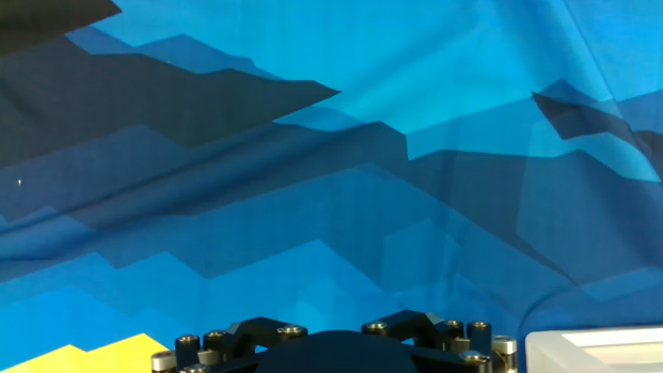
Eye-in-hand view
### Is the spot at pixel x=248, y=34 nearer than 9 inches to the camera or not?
No.

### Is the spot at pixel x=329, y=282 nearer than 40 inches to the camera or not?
Yes.

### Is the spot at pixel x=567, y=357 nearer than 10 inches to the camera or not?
No.

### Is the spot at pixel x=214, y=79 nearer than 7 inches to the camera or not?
No.

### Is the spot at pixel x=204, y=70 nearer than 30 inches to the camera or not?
Yes.

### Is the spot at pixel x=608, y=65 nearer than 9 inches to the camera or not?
No.

